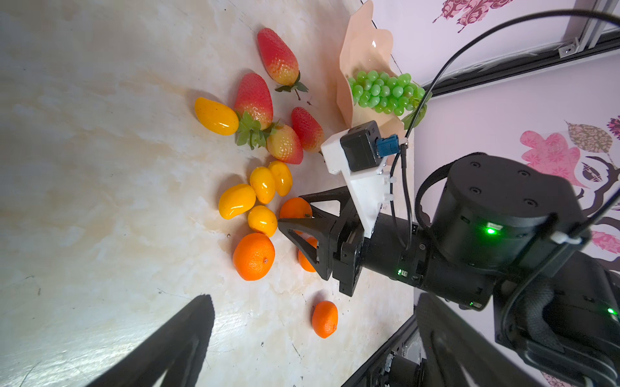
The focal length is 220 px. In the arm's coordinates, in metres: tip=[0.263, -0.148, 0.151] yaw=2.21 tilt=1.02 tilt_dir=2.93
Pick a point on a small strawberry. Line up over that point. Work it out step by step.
Small strawberry: at (278, 58)
Spot straight below the gripper: (185, 264)
Gap right in the image ≈ 0.069 m
Gap up in the image ≈ 0.198 m
Image right, in the arm's axes = (cos(yaw), sin(yaw)) = (cos(2.21), sin(2.21)) = (-0.597, 0.803)
Image up, in the arm's axes = (-sin(yaw), cos(yaw)) = (-0.803, -0.597)
Move = gap right · image right + gap up · image up = 0.069 · (-0.597, 0.803) + 0.198 · (-0.803, -0.597) = (-0.200, -0.063) m
New position = tip + move = (0.263, -0.148) + (-0.200, -0.063) = (0.063, -0.211) m
Distance to move = √((-0.200)² + (-0.063)²) = 0.210 m
Lined up to begin with (within 0.02 m)? 0.210 ≥ 0.02, so no
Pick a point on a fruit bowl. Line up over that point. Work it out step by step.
Fruit bowl: at (369, 43)
Spot straight below the gripper: (185, 264)
Gap right in the image ≈ 0.278 m
Gap up in the image ≈ 0.337 m
Image right, in the arm's axes = (cos(yaw), sin(yaw)) = (cos(2.21), sin(2.21)) = (-0.597, 0.803)
Image up, in the arm's axes = (-sin(yaw), cos(yaw)) = (-0.803, -0.597)
Move = gap right · image right + gap up · image up = 0.278 · (-0.597, 0.803) + 0.337 · (-0.803, -0.597) = (-0.437, 0.022) m
New position = tip + move = (0.263, -0.148) + (-0.437, 0.022) = (-0.174, -0.126) m
Distance to move = √((-0.437)² + 0.022²) = 0.438 m
Lined up to begin with (within 0.02 m)? 0.438 ≥ 0.02, so no
